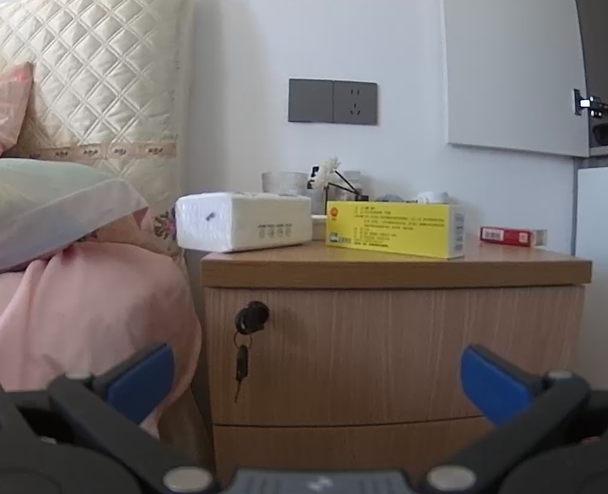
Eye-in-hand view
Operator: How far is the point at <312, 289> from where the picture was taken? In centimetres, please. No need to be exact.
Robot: Close to 41 cm.
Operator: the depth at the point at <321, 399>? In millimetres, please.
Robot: It's about 418 mm away.
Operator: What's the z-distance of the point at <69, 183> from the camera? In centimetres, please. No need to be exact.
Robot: About 45 cm from the camera.
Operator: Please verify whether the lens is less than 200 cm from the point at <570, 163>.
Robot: Yep
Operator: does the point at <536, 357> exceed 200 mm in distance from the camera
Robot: Yep
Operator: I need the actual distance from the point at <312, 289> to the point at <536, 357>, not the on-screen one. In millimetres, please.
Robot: Best guess: 251 mm.
